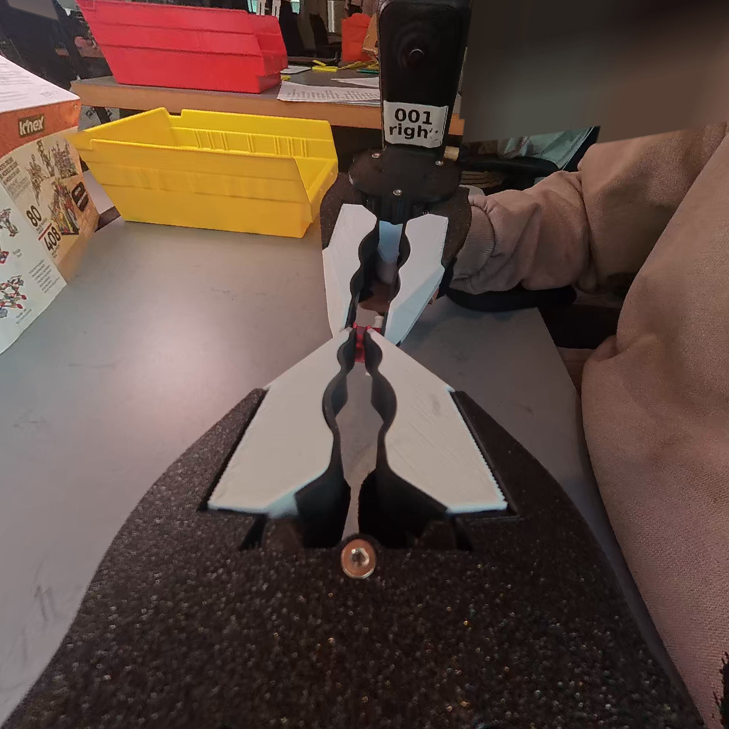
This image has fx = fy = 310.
Is the camera closer to the red bin at (189, 59) than to the empty yellow bin at (205, 185)? Yes or no?
No
Distance of the surface at (414, 206) from the lens in cm?
~19.7 centimeters
From where this photo was taken, how far away is the toy box at (35, 197) in cm?
~31.4 centimeters
Is the surface at (558, 336) nearer to the point the photo was taken from than the surface at (386, 424)? Yes or no?
No
What's farther from the viewpoint: the surface at (436, 407) or the surface at (657, 501)?
The surface at (657, 501)
